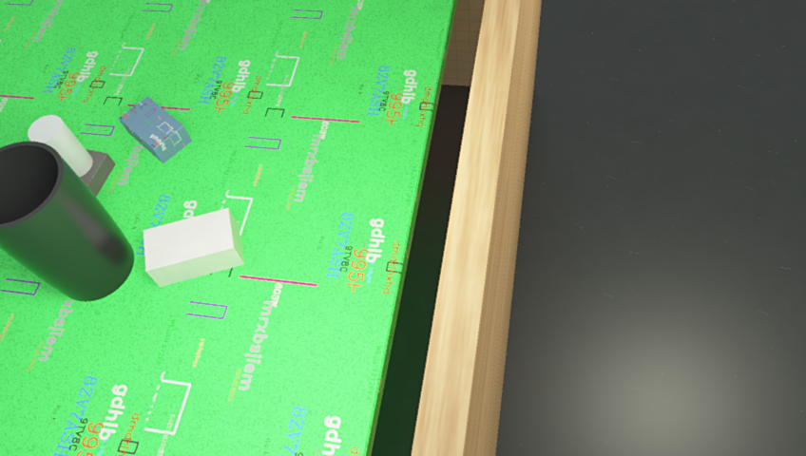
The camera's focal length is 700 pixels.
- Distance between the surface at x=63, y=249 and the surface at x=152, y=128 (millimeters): 219 millimetres
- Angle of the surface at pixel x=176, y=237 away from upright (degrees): 90°
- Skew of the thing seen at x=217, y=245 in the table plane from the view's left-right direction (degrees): 14°
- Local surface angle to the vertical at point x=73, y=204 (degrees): 0°
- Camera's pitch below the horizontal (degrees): 59°
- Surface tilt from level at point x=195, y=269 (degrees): 90°
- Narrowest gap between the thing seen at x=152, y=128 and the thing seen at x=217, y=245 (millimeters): 115 millimetres
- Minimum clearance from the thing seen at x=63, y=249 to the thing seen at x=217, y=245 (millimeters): 23 millimetres
